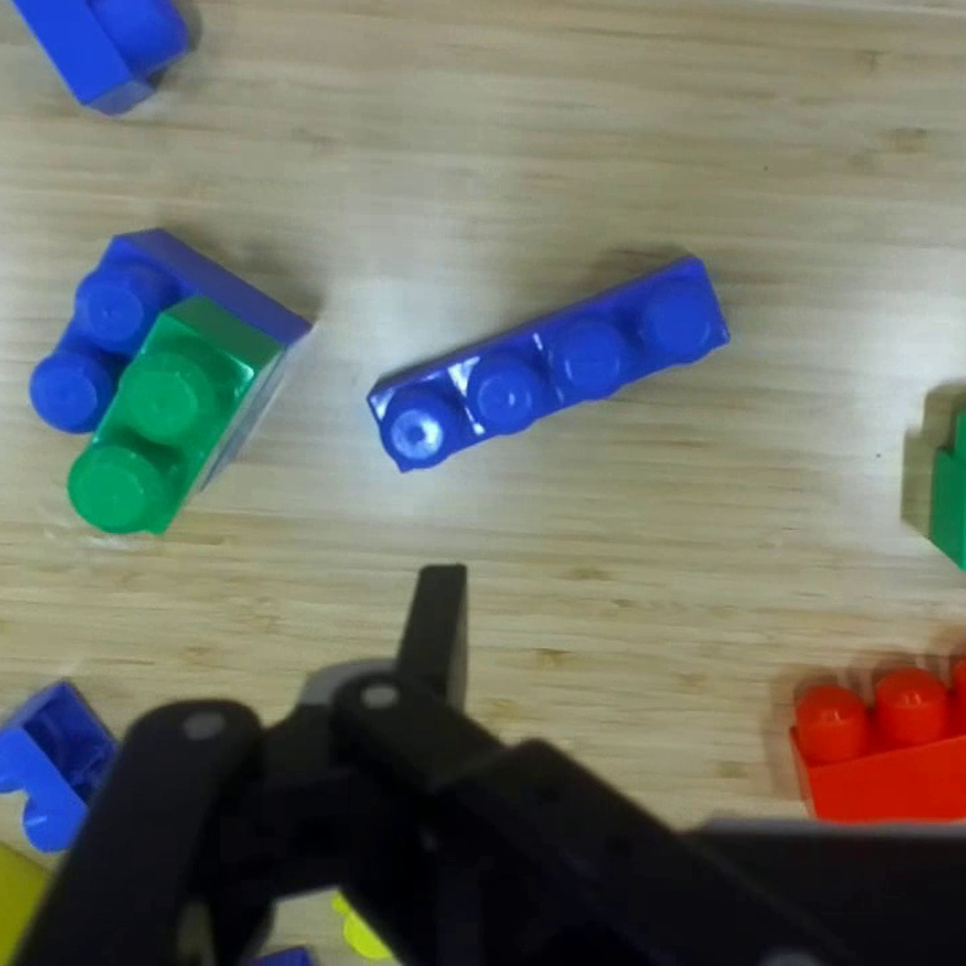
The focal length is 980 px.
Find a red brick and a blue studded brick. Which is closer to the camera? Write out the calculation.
Red brick: at (914, 777), depth: about 40.7 cm
Blue studded brick: at (552, 356), depth: about 33.9 cm
Comparison: 33.9 < 40.7
Closer: blue studded brick
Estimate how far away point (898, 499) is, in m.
0.395
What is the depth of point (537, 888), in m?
0.084
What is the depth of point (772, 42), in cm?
33.9
